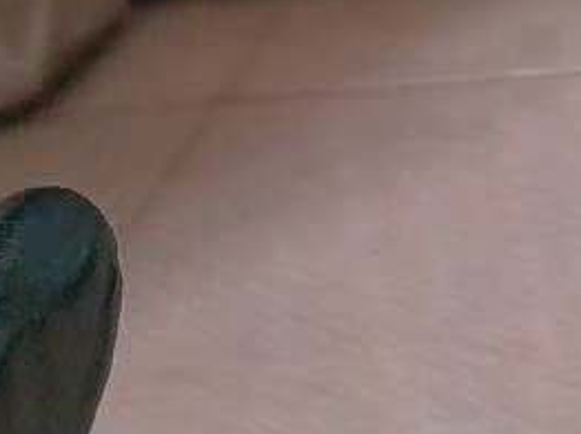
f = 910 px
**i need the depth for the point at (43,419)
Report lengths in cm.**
Approx. 7.8 centimeters

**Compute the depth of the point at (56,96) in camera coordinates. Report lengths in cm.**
Approx. 39.5 centimeters

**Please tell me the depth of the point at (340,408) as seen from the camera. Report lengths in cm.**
Approx. 21.1 centimeters

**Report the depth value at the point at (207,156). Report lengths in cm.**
Approx. 32.4 centimeters

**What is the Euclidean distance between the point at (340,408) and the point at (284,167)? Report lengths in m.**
Approx. 0.114 meters

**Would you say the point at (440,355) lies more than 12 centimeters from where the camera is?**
Yes

